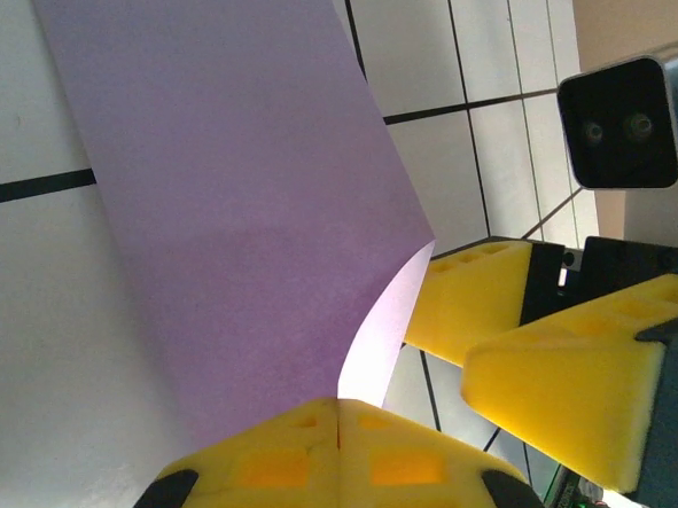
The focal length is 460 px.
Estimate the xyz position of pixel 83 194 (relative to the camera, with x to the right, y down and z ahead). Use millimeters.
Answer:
(-64, -15, 110)

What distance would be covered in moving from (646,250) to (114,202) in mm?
166

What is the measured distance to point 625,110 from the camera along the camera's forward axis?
0.148 meters

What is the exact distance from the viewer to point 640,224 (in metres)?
0.170

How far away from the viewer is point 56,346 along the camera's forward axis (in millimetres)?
104

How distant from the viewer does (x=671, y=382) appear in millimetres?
94

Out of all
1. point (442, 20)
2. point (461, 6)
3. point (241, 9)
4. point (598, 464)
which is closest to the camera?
point (598, 464)

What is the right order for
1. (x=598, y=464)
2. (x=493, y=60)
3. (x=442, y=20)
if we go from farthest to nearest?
(x=493, y=60) → (x=442, y=20) → (x=598, y=464)

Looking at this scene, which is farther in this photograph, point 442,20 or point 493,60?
point 493,60

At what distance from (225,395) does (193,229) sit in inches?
1.89

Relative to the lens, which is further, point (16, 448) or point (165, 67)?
point (165, 67)

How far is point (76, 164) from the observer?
4.30 inches

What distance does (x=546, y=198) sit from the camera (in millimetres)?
384

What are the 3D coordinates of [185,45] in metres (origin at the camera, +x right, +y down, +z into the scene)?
(-0.046, -0.062, 0.133)

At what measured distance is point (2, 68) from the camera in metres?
0.098

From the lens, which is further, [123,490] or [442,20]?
[442,20]

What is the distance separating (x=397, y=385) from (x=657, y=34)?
51.9 cm

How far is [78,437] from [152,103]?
0.291 ft

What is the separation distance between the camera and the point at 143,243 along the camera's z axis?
12.1cm

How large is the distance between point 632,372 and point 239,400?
0.097 metres

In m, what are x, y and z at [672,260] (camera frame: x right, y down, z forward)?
(0.106, 0.002, 0.146)

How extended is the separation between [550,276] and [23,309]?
17.3cm

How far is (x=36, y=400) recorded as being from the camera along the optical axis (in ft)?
0.330
